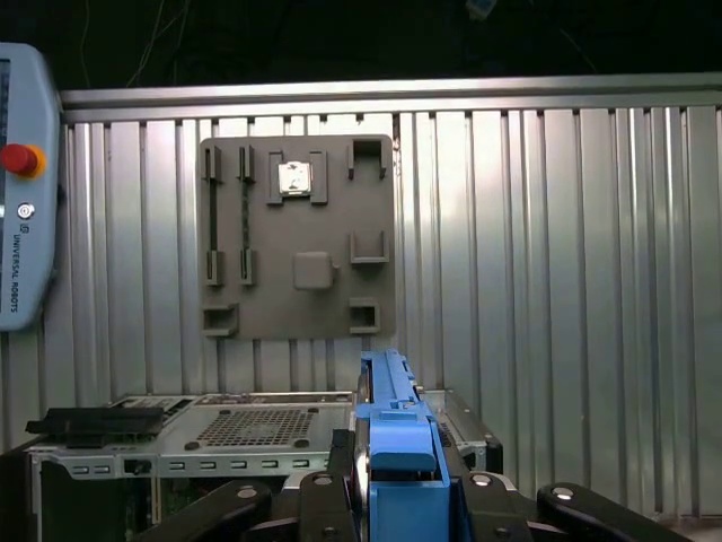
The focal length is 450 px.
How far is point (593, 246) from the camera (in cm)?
49.1
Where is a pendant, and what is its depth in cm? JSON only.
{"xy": [21, 181], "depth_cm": 45.1}
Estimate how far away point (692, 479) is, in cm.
49.0
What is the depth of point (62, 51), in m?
1.33
